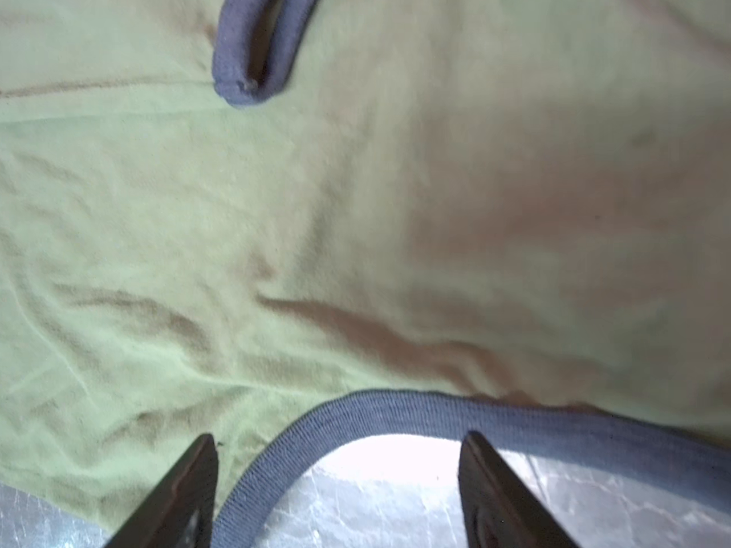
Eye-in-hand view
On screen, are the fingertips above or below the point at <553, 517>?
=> above
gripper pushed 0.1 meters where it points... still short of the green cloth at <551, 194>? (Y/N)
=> N
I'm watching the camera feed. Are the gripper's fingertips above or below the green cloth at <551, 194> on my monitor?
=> below
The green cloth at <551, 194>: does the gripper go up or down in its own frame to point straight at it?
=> up
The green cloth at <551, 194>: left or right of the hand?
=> right
